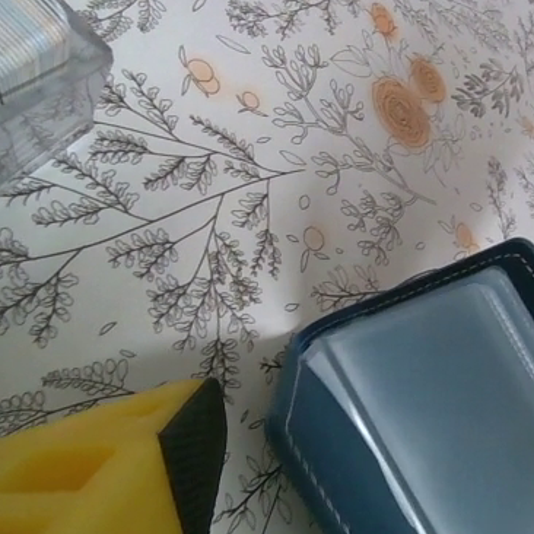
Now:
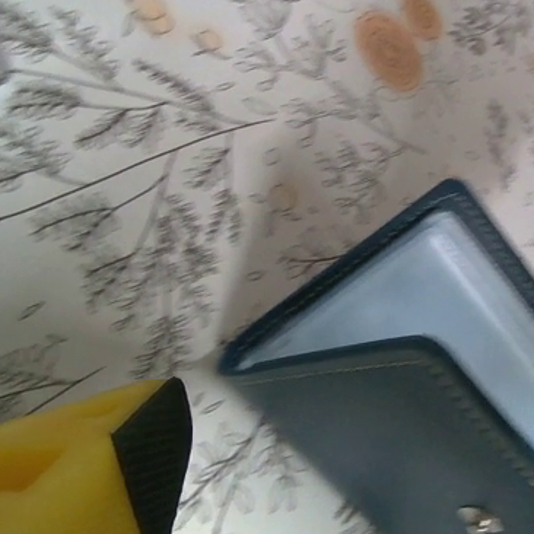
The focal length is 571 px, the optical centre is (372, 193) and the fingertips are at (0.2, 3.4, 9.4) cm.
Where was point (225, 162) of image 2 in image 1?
[265, 205]
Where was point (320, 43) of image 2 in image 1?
[342, 104]
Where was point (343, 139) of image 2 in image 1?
[364, 188]
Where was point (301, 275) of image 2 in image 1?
[331, 307]
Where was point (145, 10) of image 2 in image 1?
[199, 74]
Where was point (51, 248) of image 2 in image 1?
[124, 274]
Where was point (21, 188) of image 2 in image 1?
[100, 222]
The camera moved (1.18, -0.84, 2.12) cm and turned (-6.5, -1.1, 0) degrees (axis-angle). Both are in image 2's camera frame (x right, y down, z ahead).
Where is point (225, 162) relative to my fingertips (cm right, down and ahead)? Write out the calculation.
Same point in image 1: (265, 205)
Lens distortion: small
Corrected for the turn = (265, 205) rotated by (6.5, 1.1, 0) degrees = (276, 140)
Parallax in x = 276 - 225 = 51 px
Pixels from centre = 276 - 372 = -96 px
Depth = (focal length * move right - pixels from centre * move ahead) / parallax = (571 * 1.18 - (-96) * 2.12) / 51 = (673.78 - (-203.52)) / 51 = 877.3 / 51 = 17.2 cm
Right of the camera = (x - centre x) * depth / focal length = (225 - 372) * 17.2 / 571 = -4.4 cm
Down from the camera = (y - centre y) * depth / focal length = (162 - 193) * 17.2 / 571 = -0.9 cm
Offset = (right, down, depth) - fingertips = (-4.4, -0.9, 17.2) - (0.2, 3.4, 9.4) = (-4.6, -4.3, 7.8) cm
Between the fingers? no
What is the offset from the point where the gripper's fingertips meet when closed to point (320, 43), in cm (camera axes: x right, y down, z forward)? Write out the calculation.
Same point in image 1: (342, 104)
Lens distortion: small
Corrected for the turn = (342, 104) rotated by (6.5, 1.1, 0) degrees = (352, 36)
Parallax in x = 352 - 320 = 32 px
Pixels from centre = 352 - 372 = -20 px
Depth = (focal length * move right - pixels from centre * move ahead) / parallax = (571 * 1.18 - (-20) * 2.12) / 32 = (673.78 - (-42.4)) / 32 = 716.18 / 32 = 22.4 cm
Right of the camera = (x - centre x) * depth / focal length = (320 - 372) * 22.4 / 571 = -2.0 cm
Down from the camera = (y - centre y) * depth / focal length = (43 - 193) * 22.4 / 571 = -5.9 cm
Offset = (right, down, depth) - fingertips = (-2.0, -5.9, 22.4) - (0.2, 3.4, 9.4) = (-2.2, -9.3, 13.0) cm
Between the fingers? no
